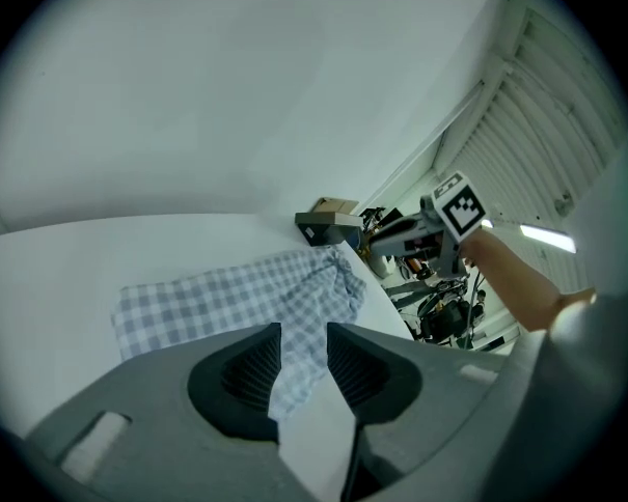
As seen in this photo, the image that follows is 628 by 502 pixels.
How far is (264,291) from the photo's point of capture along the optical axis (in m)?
0.241

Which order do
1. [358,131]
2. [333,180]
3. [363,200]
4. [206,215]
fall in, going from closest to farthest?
[206,215] → [358,131] → [333,180] → [363,200]

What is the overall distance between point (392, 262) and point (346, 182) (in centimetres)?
248.0

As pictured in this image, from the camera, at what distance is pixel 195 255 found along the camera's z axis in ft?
0.677

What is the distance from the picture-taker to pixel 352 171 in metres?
0.777

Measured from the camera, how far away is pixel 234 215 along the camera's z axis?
1.011 feet

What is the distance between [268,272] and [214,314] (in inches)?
4.56

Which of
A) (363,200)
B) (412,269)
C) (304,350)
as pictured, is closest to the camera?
(304,350)

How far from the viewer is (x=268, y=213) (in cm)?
62.0

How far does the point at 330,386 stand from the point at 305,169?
24.16 inches

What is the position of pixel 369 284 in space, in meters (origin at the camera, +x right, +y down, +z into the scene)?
(0.163, 0.100, 0.448)

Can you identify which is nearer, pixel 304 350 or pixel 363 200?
pixel 304 350

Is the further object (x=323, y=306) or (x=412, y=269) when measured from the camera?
(x=412, y=269)

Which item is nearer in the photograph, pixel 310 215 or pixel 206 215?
pixel 206 215

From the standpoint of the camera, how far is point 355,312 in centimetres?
33.3

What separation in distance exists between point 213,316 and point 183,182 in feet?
1.007

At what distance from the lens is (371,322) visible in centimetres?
34.7

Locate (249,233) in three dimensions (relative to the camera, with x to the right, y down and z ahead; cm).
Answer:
(-13.0, -3.5, 30.2)

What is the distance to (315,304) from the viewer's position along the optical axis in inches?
11.18

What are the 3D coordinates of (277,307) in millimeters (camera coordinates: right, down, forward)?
(-57, 90, 238)

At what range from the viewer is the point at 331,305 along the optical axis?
307mm

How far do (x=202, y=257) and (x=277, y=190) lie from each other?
40.2cm

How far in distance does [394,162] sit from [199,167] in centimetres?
130.2
